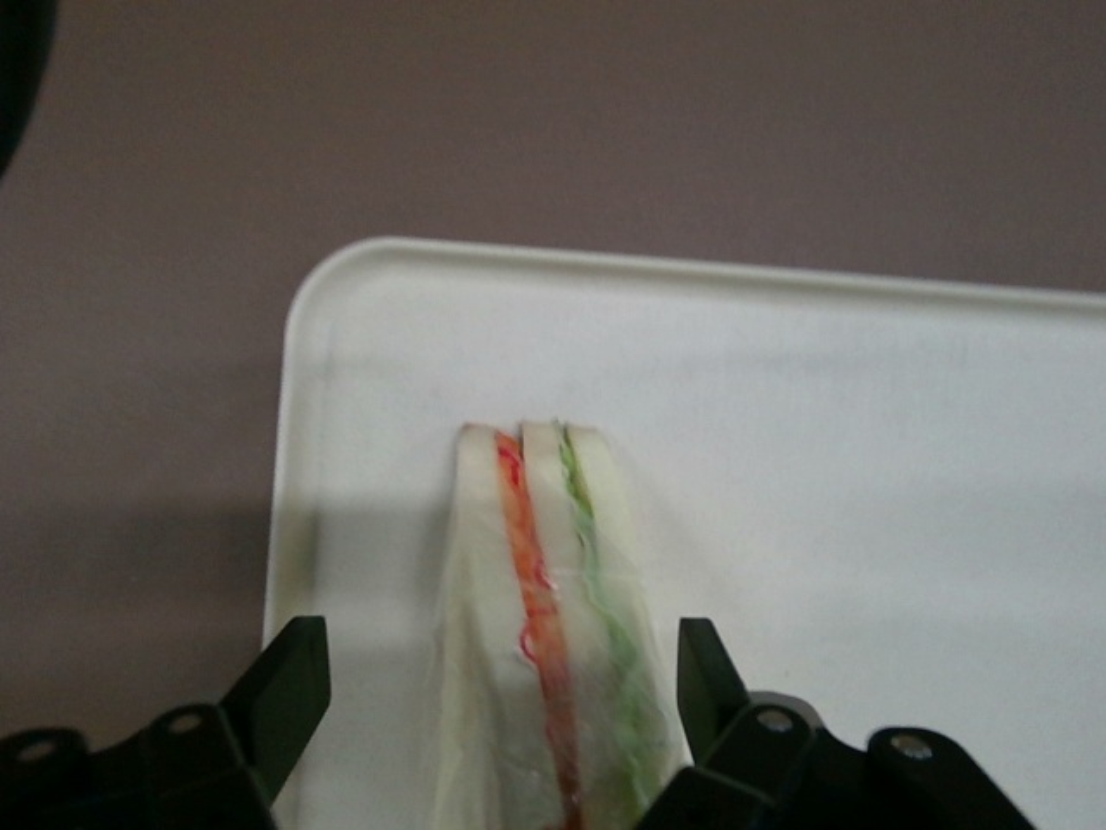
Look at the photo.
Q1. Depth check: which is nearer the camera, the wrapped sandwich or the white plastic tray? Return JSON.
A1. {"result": "wrapped sandwich"}

